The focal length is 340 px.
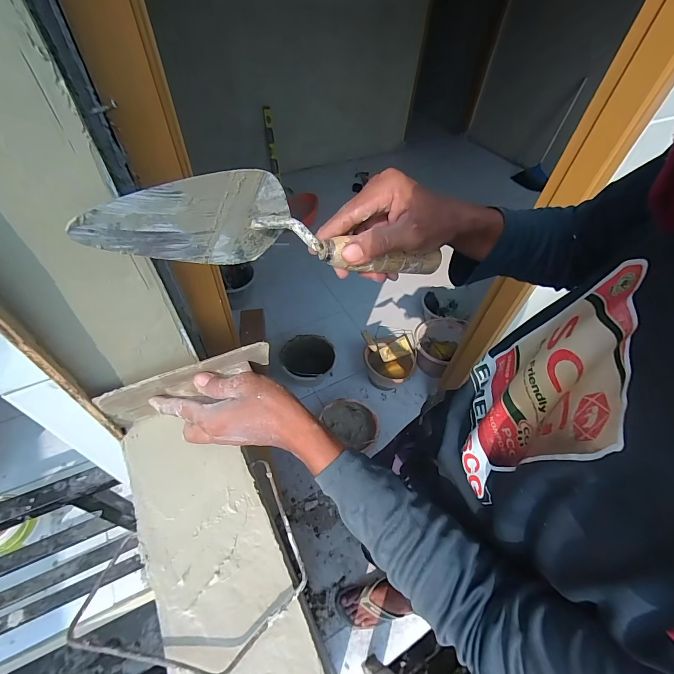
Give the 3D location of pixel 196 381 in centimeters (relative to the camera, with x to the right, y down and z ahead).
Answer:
(-15.1, 4.8, 36.3)

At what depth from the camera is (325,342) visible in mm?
1613

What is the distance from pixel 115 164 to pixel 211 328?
215 mm

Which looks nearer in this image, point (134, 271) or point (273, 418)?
point (134, 271)

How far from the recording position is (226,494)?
0.355 metres

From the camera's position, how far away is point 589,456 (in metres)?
0.188

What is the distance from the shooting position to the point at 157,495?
34.9 cm

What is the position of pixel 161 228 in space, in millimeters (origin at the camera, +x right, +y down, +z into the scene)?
(-129, -79, 246)

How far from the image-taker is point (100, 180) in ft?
0.738

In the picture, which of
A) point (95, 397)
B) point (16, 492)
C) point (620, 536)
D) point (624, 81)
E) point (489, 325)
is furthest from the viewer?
point (16, 492)

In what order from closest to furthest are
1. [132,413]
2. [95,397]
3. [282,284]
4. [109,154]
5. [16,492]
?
[109,154] → [95,397] → [132,413] → [16,492] → [282,284]

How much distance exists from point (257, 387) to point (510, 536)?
0.265 meters

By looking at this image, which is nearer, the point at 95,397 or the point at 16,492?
the point at 95,397

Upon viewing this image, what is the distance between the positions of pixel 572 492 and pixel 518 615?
111mm

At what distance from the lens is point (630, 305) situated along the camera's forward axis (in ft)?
0.654

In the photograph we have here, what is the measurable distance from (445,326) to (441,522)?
1.481 m

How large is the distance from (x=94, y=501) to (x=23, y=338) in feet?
1.947

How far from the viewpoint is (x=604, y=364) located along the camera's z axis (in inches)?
8.10

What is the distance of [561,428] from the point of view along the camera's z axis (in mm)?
225

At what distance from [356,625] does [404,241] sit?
1.268 metres

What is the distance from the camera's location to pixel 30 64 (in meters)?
0.176

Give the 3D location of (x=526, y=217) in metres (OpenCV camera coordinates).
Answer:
(0.221, -0.139, 0.392)

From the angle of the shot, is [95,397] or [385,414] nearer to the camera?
[95,397]
